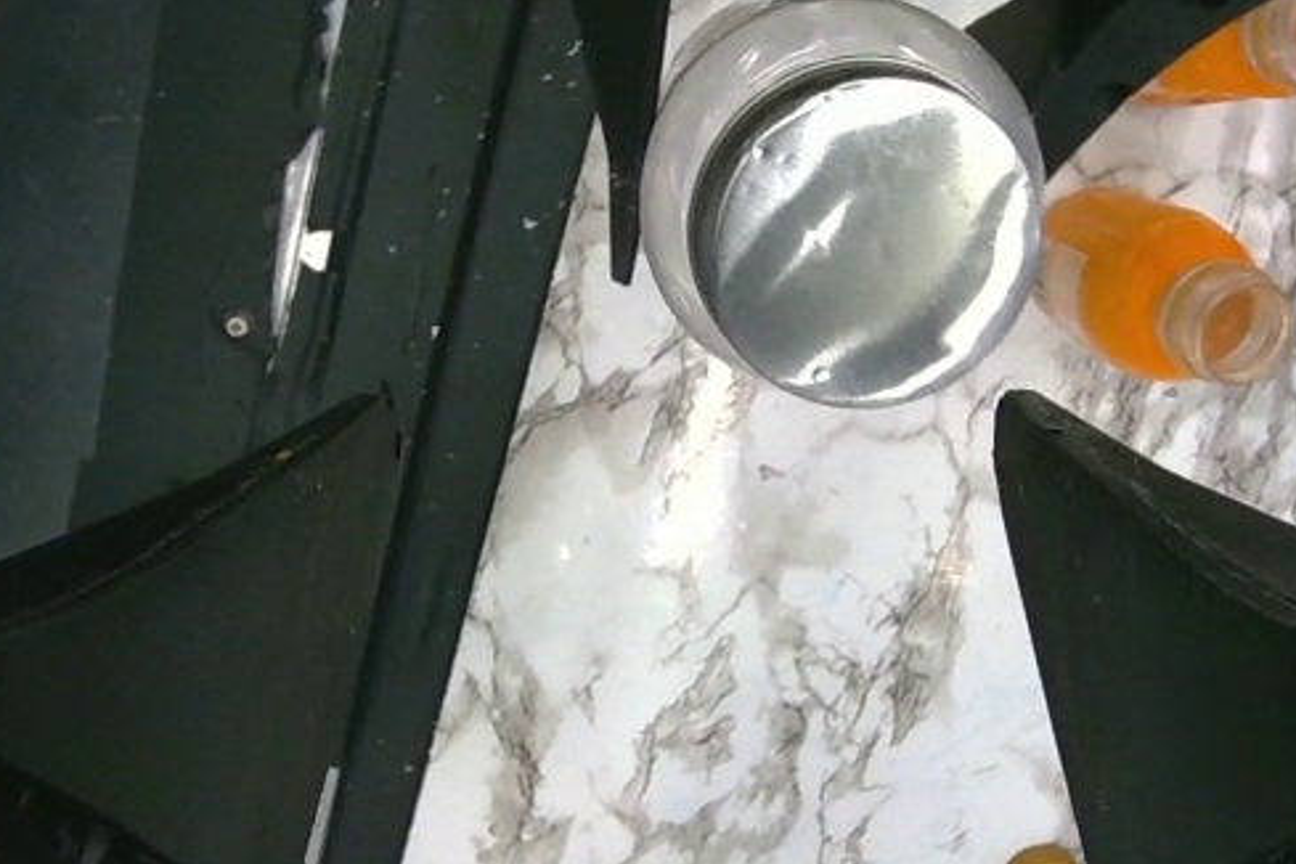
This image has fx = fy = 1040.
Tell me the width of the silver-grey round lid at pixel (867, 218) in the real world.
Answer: 5 cm
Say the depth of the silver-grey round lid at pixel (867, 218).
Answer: 16 cm
